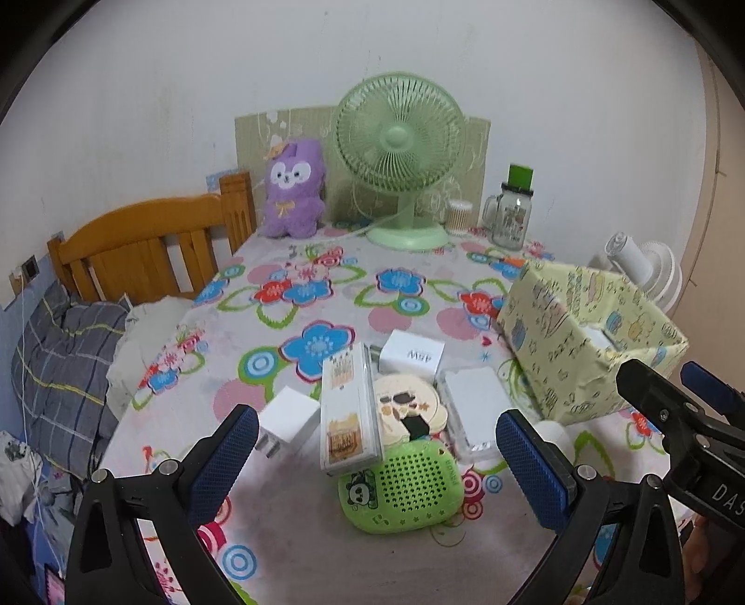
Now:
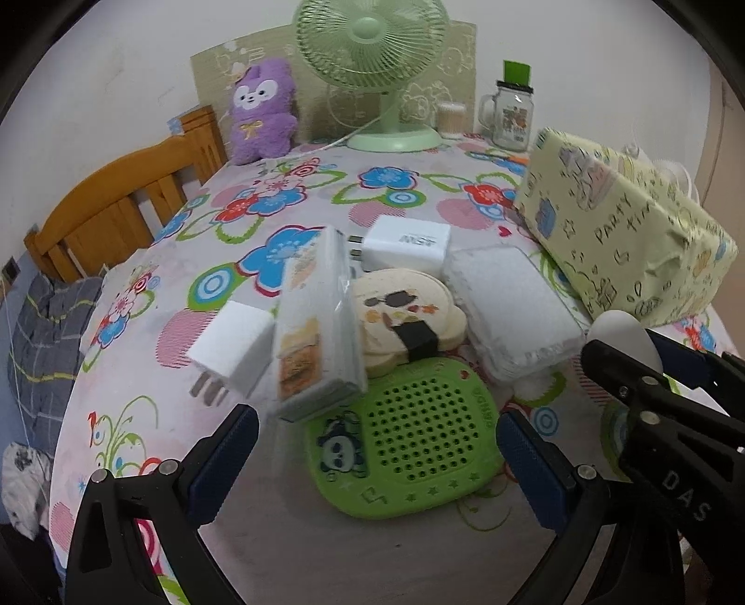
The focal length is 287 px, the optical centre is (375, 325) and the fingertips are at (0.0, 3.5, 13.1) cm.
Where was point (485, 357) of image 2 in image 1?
[456, 442]
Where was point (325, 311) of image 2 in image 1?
[362, 411]
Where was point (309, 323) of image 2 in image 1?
[351, 416]
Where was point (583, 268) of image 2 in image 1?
[538, 378]
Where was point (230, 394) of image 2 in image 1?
[283, 450]
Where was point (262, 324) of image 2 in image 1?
[313, 409]
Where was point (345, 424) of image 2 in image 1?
[364, 477]
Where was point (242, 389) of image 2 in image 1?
[294, 448]
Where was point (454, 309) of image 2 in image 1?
[440, 407]
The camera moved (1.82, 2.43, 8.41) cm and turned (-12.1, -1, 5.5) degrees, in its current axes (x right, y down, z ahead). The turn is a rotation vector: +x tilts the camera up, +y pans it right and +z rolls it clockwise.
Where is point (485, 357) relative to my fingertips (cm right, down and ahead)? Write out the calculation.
In image 1: (456, 442)
Lens distortion: too large to triangulate
Estimated depth ≈ 13.6 cm
Right of the camera ≈ 5.5 cm
Down from the camera ≈ 1.6 cm
From the fingertips = (right, down, depth) − fingertips = (5.5, 1.6, 13.6) − (0.0, 3.5, 13.1) = (5.5, -1.9, 0.5) cm
Is that point where the fingertips would close? no
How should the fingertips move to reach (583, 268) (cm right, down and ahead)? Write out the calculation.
In image 1: (538, 378)
Lens distortion: too large to triangulate
Estimated depth ≈ 15.9 cm
Right of the camera ≈ 14.5 cm
Down from the camera ≈ -4.0 cm
From the fingertips = (right, down, depth) − fingertips = (14.5, -4.0, 15.9) − (0.0, 3.5, 13.1) = (14.5, -7.5, 2.8) cm
Is that point where the fingertips would close? no
